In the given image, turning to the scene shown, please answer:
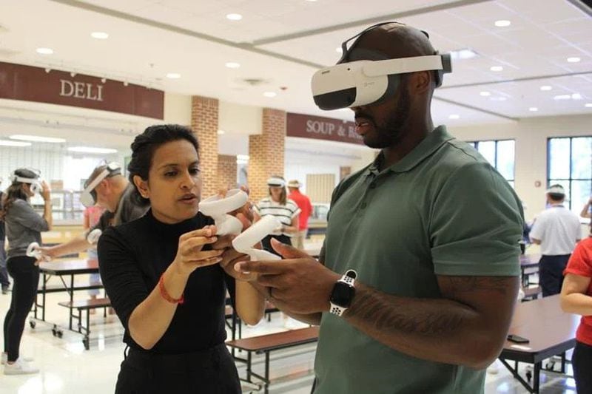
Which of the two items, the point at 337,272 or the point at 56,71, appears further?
the point at 56,71

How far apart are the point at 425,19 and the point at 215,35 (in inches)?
107

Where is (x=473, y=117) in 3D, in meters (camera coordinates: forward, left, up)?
(15.12, -4.63, 2.06)

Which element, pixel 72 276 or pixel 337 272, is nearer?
pixel 337 272

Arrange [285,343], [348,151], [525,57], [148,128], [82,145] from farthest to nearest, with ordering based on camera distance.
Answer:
[348,151] > [82,145] > [525,57] > [285,343] > [148,128]

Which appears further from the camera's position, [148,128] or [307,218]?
[307,218]

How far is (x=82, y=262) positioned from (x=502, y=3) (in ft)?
18.3

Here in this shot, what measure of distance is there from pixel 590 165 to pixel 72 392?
1369cm

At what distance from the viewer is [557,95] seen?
11734 mm

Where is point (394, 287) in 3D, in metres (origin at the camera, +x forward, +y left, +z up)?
(1.08, -0.18, -0.17)

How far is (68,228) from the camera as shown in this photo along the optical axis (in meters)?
11.2

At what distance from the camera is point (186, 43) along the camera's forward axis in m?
7.90

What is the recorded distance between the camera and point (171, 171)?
5.75 ft

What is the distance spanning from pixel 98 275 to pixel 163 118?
4.81 metres

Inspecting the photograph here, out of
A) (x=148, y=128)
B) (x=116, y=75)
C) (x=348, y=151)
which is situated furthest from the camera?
(x=348, y=151)

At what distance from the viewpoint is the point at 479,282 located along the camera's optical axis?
3.13ft

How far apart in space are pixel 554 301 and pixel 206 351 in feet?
13.3

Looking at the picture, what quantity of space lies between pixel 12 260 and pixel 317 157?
47.3 feet

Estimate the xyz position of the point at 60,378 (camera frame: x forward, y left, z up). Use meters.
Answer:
(4.99, 2.02, -1.56)

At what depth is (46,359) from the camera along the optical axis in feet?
18.2

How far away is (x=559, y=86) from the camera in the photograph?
10.7m

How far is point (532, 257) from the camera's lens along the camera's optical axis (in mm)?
9406

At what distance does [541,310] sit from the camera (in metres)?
4.53
